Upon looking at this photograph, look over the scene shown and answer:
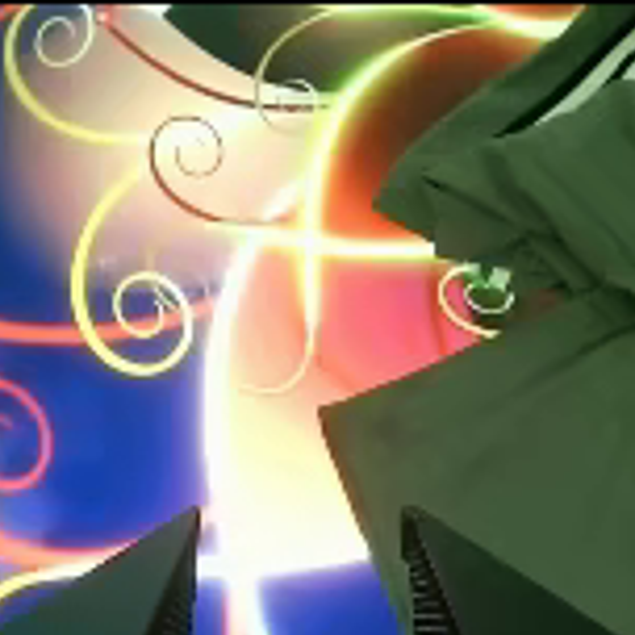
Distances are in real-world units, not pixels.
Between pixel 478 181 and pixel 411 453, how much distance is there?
0.15 m

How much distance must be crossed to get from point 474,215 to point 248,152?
0.15 meters

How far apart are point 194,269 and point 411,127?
0.506 ft

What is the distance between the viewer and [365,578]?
49.6 centimetres

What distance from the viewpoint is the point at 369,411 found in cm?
53.3

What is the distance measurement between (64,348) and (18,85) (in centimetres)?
19.6

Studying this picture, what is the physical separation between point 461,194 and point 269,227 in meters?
0.12

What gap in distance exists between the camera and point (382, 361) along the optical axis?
1.788ft

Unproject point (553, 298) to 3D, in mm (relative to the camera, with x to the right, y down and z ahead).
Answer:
(127, -10, 550)

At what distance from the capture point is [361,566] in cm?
49.8

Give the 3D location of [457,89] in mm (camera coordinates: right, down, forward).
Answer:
(83, -136, 613)

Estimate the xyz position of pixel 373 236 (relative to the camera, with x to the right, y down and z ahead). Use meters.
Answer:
(0.032, -0.046, 0.579)

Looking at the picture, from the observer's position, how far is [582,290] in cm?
54.5

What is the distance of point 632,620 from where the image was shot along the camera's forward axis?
467mm

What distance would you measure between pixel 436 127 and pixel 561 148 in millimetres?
83

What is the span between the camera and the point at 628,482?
49.7cm

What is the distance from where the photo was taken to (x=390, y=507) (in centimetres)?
50.8

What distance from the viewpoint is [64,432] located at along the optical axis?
1.810ft
